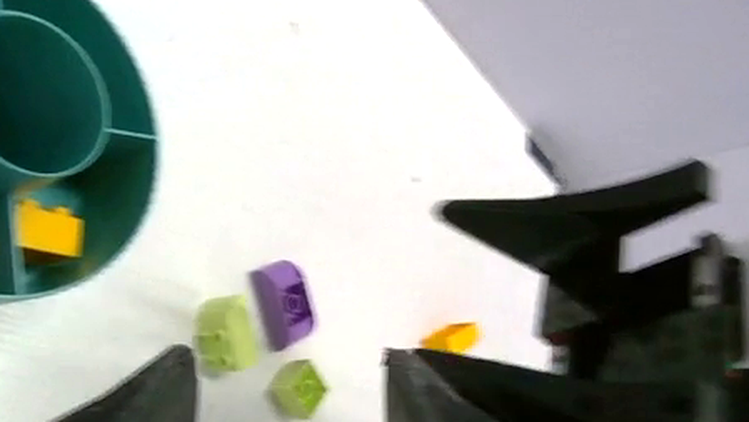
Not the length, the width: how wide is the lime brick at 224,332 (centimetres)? 4.0
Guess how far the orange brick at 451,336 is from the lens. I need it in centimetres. 64.3
